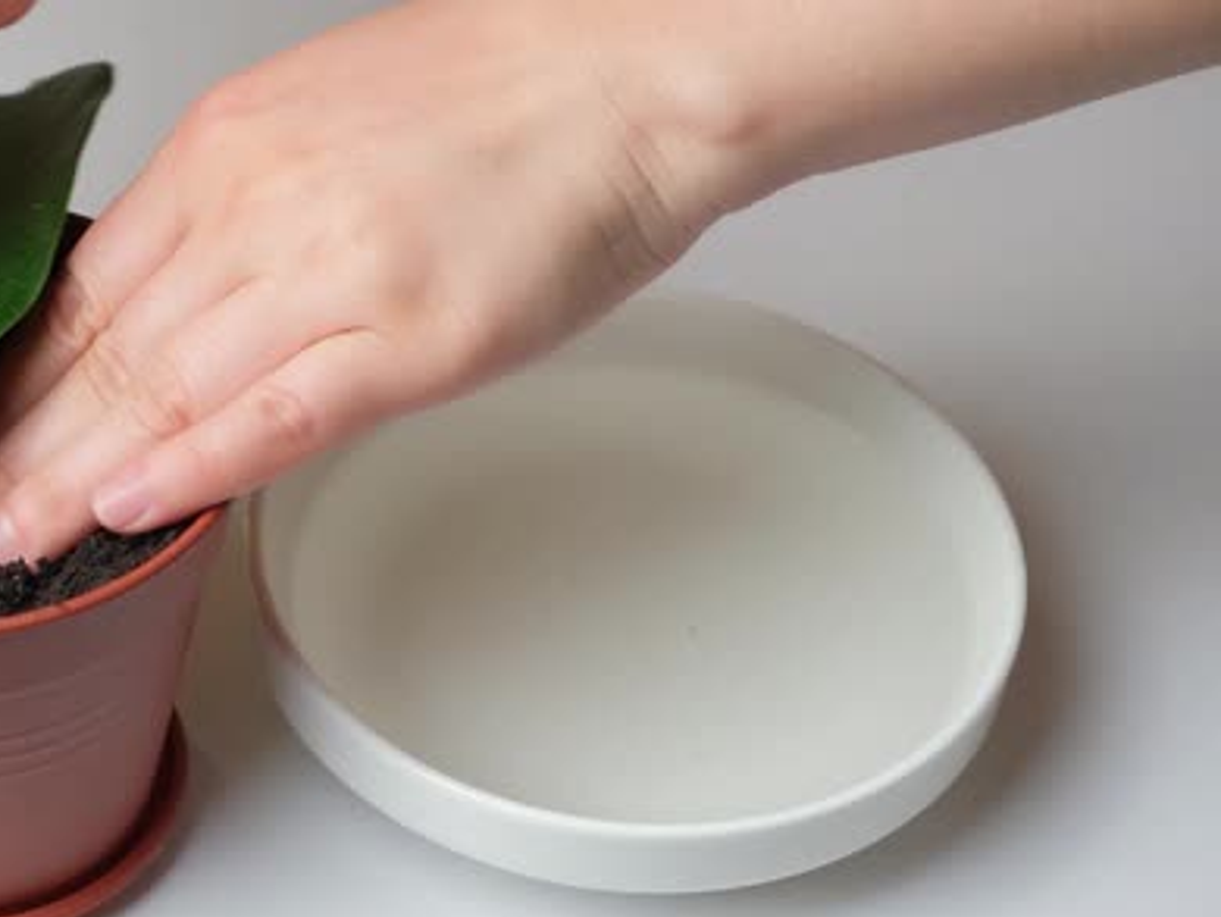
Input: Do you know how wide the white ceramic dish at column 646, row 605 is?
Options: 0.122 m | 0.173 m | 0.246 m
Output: 0.173 m
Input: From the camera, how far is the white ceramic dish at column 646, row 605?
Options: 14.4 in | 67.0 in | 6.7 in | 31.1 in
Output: 31.1 in
